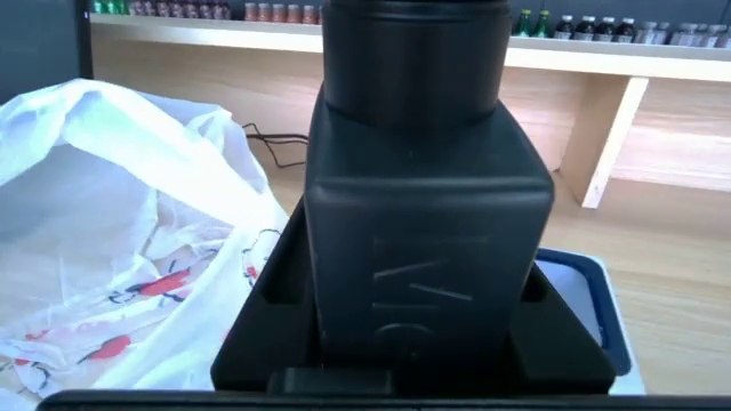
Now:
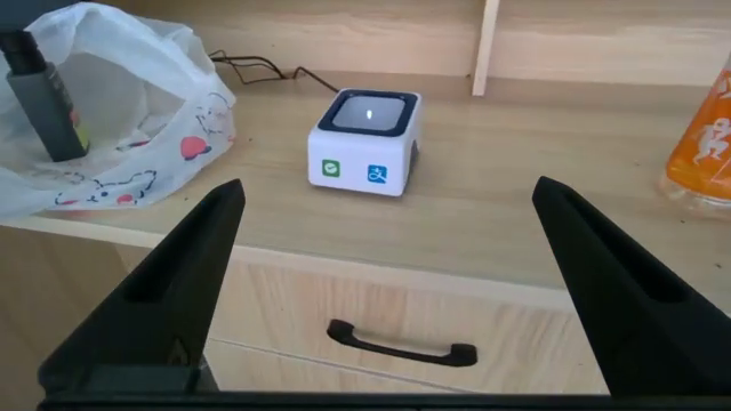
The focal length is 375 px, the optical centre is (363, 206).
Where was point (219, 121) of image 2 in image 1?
hidden
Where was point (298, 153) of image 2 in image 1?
hidden
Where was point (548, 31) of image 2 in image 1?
[672, 128]
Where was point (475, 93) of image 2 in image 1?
[586, 204]
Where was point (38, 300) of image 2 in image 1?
out of view
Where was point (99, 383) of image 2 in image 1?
on the gripper
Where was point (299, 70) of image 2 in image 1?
hidden
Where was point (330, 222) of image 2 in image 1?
out of view
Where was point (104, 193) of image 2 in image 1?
out of view
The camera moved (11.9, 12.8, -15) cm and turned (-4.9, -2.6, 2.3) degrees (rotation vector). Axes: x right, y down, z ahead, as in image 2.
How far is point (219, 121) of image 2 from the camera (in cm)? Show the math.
Match in image 1: hidden, so can't triangulate
Depth by eye ≈ 43.0 cm
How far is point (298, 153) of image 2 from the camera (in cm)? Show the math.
Match in image 1: hidden, so can't triangulate
Depth by eye ≈ 44.5 cm
